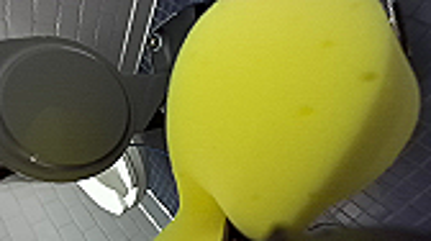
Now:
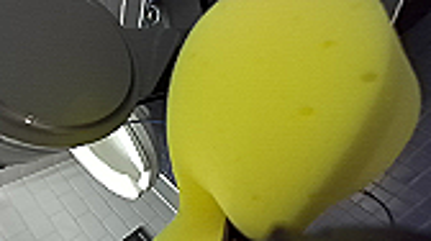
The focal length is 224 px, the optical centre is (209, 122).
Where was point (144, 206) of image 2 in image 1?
[129, 221]
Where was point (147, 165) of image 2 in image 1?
[135, 182]
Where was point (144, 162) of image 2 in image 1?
[133, 180]
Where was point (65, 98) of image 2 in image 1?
[69, 141]
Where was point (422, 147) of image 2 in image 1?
[394, 187]
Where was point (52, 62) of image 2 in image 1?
[62, 111]
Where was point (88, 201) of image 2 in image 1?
[73, 211]
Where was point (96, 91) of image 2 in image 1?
[95, 134]
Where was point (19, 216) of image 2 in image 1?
[0, 222]
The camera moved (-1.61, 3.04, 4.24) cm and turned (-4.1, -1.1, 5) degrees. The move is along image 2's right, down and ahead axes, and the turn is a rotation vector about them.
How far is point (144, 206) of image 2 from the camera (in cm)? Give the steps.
In image 1: (129, 221)
Lens distortion: small
Corrected for the turn = (129, 221) rotated by (4.1, 1.1, -5) degrees = (144, 208)
Parallax in y = 208 − 206 = 2 px, too small to triangulate
Depth by eye ≈ 121.3 cm
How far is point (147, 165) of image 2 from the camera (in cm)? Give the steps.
In image 1: (135, 182)
Lens distortion: small
Corrected for the turn = (135, 182) rotated by (4.1, 1.1, -5) degrees = (146, 171)
Parallax in y = 171 − 165 = 6 px, too small to triangulate
Depth by eye ≈ 73.2 cm
